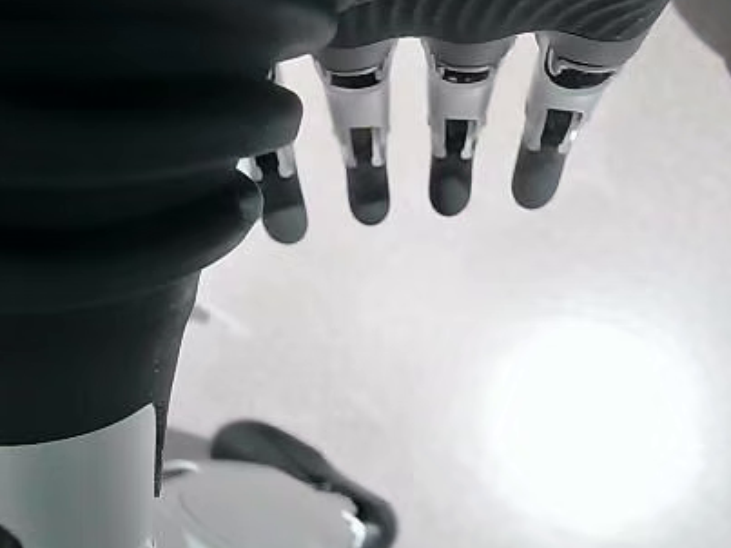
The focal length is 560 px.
- In this picture, how far from the camera is the spot at (630, 300)?
- approximately 577 millimeters
- As seen in the photo, which lies farther from the camera: the spot at (523, 381) or the spot at (354, 126)?
- the spot at (523, 381)
- Estimate, in the real 3D scene, the distance from the spot at (523, 381) to the spot at (512, 496).
- approximately 115 millimeters
